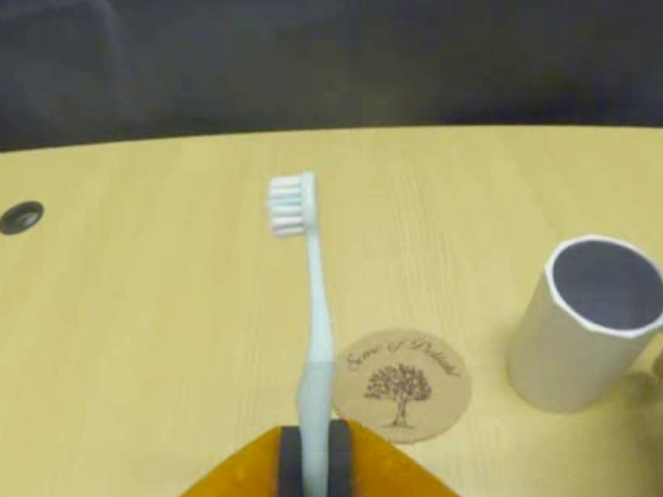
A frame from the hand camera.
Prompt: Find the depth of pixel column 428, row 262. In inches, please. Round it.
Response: 19 in

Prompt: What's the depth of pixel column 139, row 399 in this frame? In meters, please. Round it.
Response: 0.37 m

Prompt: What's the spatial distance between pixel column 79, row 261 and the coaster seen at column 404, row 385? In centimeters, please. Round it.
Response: 35 cm

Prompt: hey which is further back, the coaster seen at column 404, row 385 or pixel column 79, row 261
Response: Pixel column 79, row 261

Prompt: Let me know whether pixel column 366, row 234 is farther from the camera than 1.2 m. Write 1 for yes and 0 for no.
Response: 0

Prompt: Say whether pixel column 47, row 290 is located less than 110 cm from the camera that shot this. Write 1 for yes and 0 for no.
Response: 1

